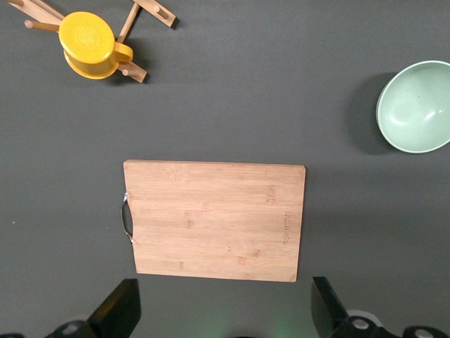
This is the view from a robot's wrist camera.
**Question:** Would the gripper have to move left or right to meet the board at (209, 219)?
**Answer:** Left for the board at (209, 219).

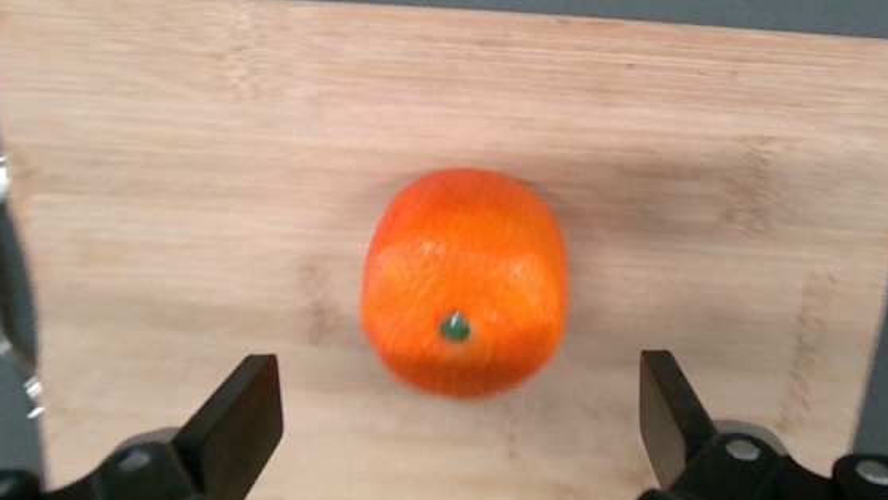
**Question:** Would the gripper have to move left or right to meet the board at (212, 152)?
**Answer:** Left for the board at (212, 152).

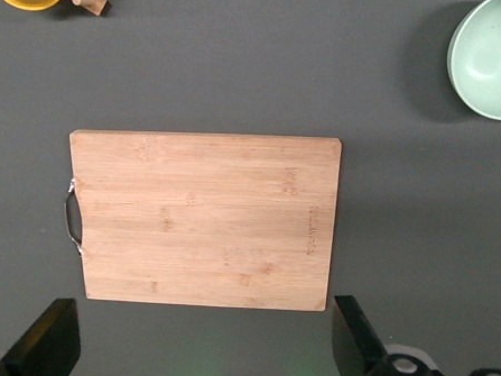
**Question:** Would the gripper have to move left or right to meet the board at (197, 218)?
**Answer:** Left for the board at (197, 218).

